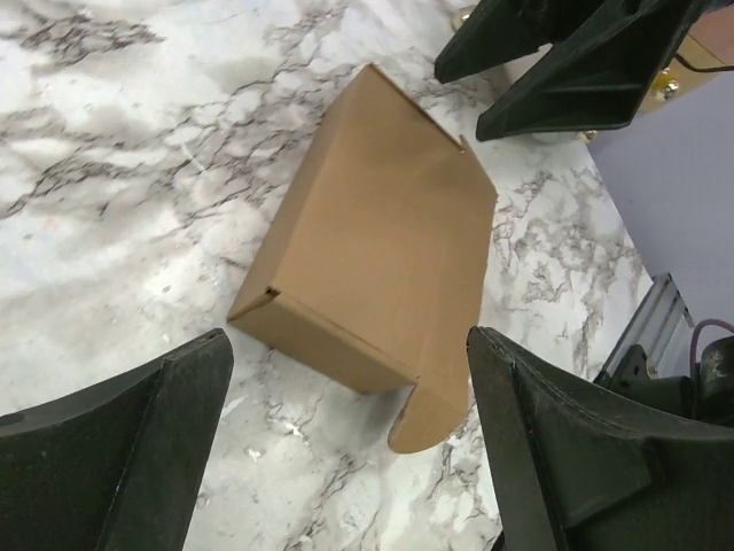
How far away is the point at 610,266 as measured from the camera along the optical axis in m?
0.566

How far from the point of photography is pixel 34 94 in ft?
0.673

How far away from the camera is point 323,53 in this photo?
0.340 meters

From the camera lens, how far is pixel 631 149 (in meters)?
0.640

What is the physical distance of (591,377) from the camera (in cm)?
45.4

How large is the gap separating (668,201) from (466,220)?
49.7 cm

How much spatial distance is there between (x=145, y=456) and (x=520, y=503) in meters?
0.083

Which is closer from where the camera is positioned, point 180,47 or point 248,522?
point 248,522

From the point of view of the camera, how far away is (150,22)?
0.254m

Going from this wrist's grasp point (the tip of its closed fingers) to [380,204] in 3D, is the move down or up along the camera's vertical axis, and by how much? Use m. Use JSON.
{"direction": "up", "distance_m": 0.061}

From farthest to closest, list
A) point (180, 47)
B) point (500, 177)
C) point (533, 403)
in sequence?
point (500, 177) > point (180, 47) > point (533, 403)

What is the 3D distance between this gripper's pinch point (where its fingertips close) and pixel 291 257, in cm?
6.9

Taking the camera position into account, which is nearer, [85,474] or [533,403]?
[85,474]

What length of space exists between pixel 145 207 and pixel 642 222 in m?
0.685

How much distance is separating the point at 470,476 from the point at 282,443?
0.481 ft

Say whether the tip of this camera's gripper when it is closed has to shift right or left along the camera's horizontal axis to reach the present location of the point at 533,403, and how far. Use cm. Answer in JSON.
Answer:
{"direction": "right", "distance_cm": 4.1}

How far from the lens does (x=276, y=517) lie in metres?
0.219

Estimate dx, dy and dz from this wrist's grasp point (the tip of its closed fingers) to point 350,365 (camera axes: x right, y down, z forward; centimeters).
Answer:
(-0.4, 2.5, 8.6)

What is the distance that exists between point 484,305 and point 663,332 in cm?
38.6

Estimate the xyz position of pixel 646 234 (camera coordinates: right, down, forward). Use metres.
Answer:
(0.413, -0.070, 0.670)

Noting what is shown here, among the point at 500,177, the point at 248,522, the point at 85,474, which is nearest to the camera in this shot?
the point at 85,474

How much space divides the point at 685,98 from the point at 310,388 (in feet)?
2.078

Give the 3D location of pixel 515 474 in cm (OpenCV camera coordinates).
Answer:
(3.4, 4.6, 10.6)

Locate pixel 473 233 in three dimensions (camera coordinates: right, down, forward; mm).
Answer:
(69, -33, 307)

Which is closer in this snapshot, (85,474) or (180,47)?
(85,474)

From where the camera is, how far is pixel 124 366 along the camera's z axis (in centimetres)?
19.6

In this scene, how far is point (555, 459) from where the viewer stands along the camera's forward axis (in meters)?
0.084
